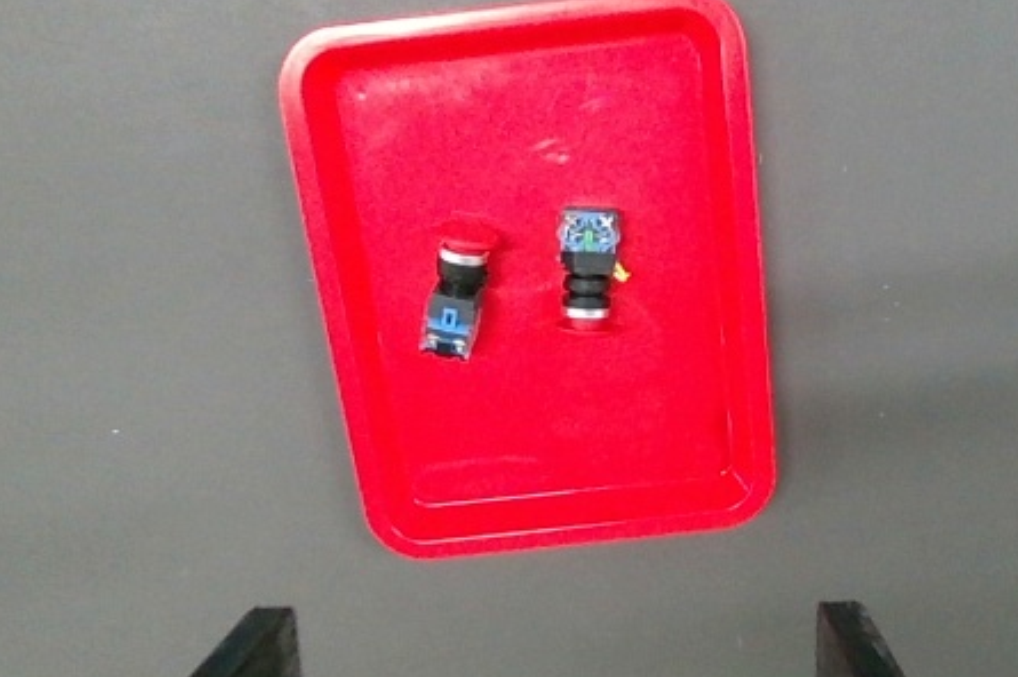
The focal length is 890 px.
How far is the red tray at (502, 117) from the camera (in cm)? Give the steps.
Real size ≈ 33.6 cm
Opposite edges: (505, 8), (569, 544)
Apparent size = √((569 − 505)² + (544 − 8)²) = 540 px
Depth = focal length × real size ÷ apparent size = 890 × 33.6 ÷ 540 = 55.4 cm
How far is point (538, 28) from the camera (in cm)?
50.8
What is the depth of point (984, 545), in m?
0.611
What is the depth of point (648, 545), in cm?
60.8
